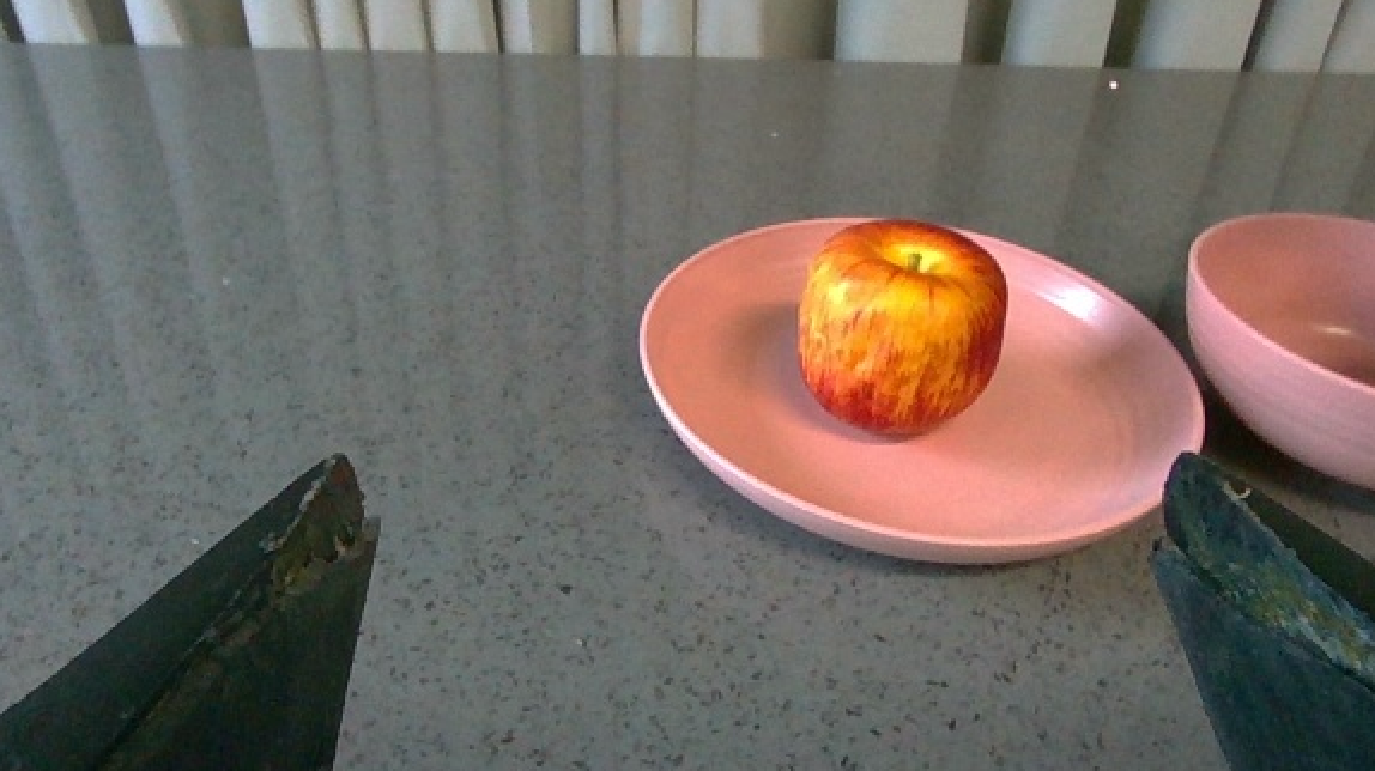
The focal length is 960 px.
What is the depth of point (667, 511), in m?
0.306
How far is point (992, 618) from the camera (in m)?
0.269
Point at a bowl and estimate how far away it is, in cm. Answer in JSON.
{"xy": [1309, 302], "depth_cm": 38.1}
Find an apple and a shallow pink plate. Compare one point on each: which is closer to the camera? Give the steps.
Apple: at (904, 302), depth ≈ 29.8 cm
Shallow pink plate: at (1074, 434), depth ≈ 33.5 cm
Compare the depths: 29.8 < 33.5
Answer: apple
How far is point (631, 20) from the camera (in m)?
0.723
